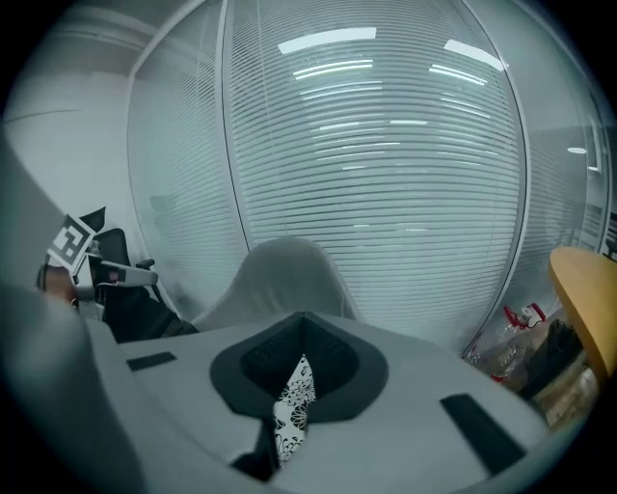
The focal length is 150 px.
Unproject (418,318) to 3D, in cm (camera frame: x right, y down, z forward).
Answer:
(42.8, 28.8, 45.4)

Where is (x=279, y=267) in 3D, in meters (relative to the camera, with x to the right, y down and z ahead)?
(-0.083, 0.063, 0.397)

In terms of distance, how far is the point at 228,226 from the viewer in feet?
1.85

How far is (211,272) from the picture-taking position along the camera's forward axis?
0.69 meters

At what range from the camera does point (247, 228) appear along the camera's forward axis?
54.1 cm

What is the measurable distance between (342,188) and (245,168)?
0.35 meters

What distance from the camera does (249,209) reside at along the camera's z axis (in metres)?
0.51

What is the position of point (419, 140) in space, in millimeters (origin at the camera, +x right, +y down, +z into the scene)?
(319, -302, 305)

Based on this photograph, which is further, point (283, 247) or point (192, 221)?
point (192, 221)

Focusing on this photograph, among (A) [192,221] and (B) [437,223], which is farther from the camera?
(A) [192,221]

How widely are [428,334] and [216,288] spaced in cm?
107.8

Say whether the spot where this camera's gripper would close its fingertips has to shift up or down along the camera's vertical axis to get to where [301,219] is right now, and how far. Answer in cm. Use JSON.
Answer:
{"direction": "up", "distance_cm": 13.7}

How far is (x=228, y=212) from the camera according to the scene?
542 millimetres

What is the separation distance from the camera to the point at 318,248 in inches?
14.57

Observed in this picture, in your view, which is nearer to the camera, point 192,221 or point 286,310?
point 286,310

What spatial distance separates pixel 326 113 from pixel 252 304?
0.62m

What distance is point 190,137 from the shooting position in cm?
46.0

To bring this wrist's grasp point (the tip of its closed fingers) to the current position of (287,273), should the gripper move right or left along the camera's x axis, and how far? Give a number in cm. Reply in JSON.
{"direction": "left", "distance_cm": 5.2}

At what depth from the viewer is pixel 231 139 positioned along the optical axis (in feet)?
1.41

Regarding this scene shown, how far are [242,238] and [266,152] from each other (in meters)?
0.34

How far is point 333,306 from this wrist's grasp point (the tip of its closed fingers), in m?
0.26

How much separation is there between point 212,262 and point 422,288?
926 millimetres

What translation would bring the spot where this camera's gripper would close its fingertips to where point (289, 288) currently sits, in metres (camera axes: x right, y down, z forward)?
(-0.048, 0.068, 0.291)

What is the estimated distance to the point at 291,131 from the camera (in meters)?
0.38

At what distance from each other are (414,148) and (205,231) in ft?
2.87
